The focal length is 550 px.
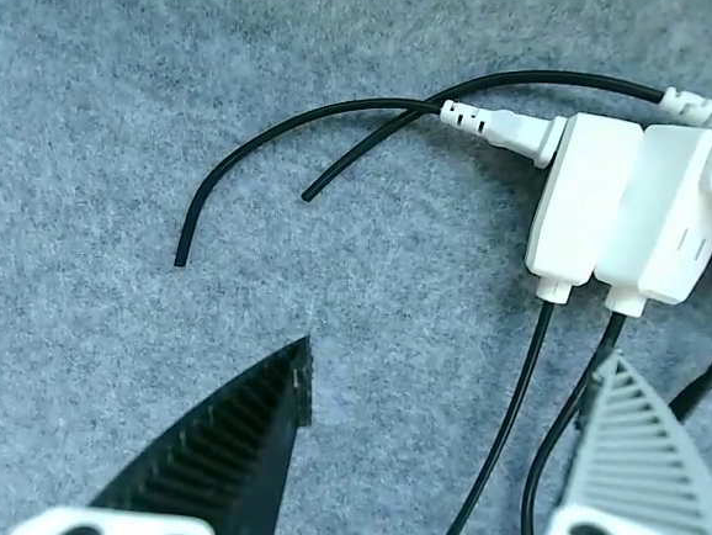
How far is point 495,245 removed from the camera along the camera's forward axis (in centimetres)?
20.0

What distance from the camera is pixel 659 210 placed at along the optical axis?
0.516 feet

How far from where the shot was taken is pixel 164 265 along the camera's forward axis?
0.221m

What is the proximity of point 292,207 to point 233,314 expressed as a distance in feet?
0.159

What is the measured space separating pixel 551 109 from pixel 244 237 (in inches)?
4.70

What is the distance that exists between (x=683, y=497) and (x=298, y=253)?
15.2 cm

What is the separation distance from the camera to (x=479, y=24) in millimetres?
196

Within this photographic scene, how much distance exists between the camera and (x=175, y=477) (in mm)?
87

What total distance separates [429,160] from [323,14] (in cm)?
6.6

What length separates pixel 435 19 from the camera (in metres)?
0.198

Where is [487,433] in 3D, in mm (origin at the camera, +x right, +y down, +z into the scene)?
(48, 61, 204)

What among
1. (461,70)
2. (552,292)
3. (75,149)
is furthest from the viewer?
(75,149)

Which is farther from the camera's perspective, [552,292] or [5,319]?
[5,319]

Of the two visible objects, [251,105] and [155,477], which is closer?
[155,477]

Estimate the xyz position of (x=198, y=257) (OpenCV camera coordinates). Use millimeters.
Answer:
(-62, -4, 218)

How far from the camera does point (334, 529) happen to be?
217mm

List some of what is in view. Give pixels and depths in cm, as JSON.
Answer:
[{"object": "socket bank", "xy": [631, 205], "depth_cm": 16.1}, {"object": "white ribbed connector", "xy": [501, 122], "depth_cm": 17.5}]

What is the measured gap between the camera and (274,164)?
0.211 meters
